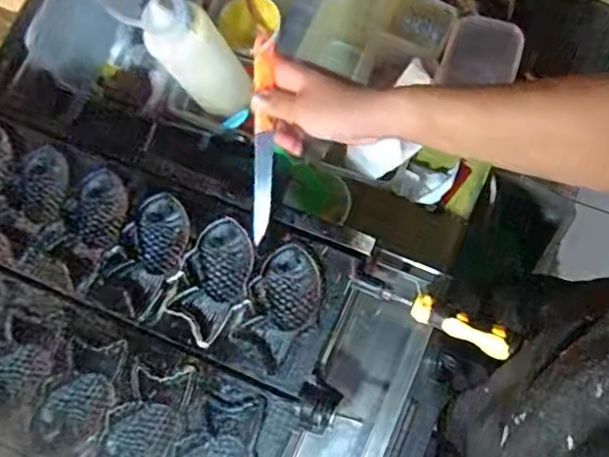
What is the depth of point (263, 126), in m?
0.544
